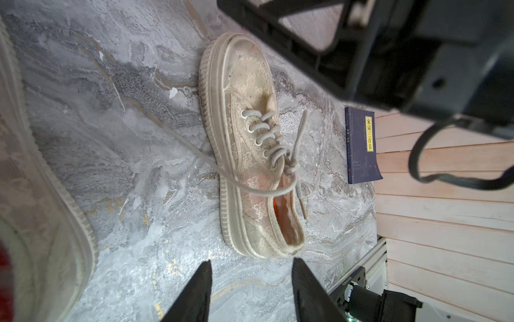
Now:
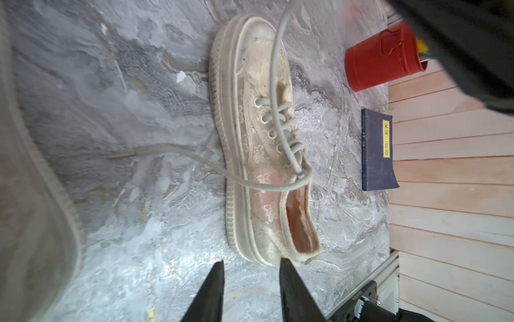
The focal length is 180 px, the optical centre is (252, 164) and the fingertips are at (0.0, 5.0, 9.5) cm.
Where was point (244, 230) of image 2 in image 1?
[238, 228]
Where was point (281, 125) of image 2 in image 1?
[265, 133]
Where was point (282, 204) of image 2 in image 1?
[269, 203]
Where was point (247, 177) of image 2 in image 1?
[238, 181]
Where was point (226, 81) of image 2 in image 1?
[214, 96]
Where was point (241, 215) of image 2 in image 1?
[234, 214]
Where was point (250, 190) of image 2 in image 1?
[241, 193]
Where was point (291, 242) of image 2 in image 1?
[280, 236]
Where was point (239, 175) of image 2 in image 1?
[230, 178]
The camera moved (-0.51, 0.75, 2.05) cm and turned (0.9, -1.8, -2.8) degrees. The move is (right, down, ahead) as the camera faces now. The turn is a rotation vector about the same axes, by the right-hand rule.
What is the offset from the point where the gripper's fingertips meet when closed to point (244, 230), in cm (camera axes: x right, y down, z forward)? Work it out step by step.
Same point in image 1: (238, 228)
Lens distortion: small
With the camera's turn undone = (238, 228) rotated by (-0.9, 1.8, 2.8) degrees = (240, 230)
Parallax in x = 240 - 244 = -4 px, too small to triangulate
Depth: about 17.6 cm
Right of the camera: about -0.7 cm
Down from the camera: about 6.0 cm
Offset = (right, down, depth) - fingertips = (-0.7, 6.0, 17.6) - (0.0, 5.0, 9.5) = (-0.7, 1.0, 8.1) cm
Between the fingers? no
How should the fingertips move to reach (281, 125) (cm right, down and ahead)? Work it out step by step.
Same point in image 1: (265, 133)
Lens distortion: small
With the camera's turn undone = (265, 133) rotated by (-0.9, 1.8, 2.8) degrees = (272, 137)
Parallax in y = 137 - 125 = 12 px
Pixels from centre = 137 - 164 = -27 px
Depth = (focal length * move down - pixels from centre * move ahead) / parallax = (180 * 0.75 - (-27) * 2.05) / 12 = (135 - (-55.35)) / 12 = 190.35 / 12 = 15.9 cm
Right of the camera: about 2.5 cm
Down from the camera: about -3.2 cm
Offset = (right, down, depth) - fingertips = (2.5, -3.2, 15.9) - (0.0, 5.0, 9.5) = (2.5, -8.2, 6.4) cm
Between the fingers? no
